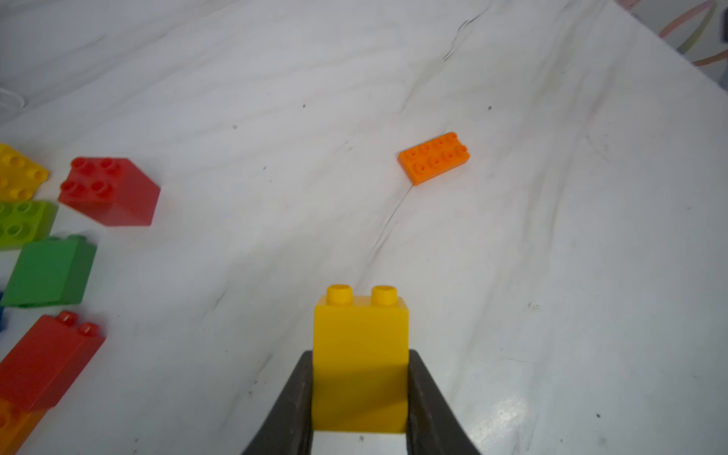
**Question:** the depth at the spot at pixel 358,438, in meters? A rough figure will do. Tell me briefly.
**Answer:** The spot at pixel 358,438 has a depth from the camera of 0.16 meters.

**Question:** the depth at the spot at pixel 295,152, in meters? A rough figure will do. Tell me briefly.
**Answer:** The spot at pixel 295,152 has a depth from the camera of 0.23 meters.

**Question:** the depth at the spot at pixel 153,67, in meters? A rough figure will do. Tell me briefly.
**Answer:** The spot at pixel 153,67 has a depth from the camera of 0.26 meters.

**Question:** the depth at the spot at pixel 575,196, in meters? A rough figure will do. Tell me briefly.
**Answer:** The spot at pixel 575,196 has a depth from the camera of 0.25 meters.

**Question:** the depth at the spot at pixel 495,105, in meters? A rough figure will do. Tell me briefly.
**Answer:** The spot at pixel 495,105 has a depth from the camera of 0.29 meters.

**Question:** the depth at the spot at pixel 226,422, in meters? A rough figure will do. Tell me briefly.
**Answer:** The spot at pixel 226,422 has a depth from the camera of 0.15 meters.

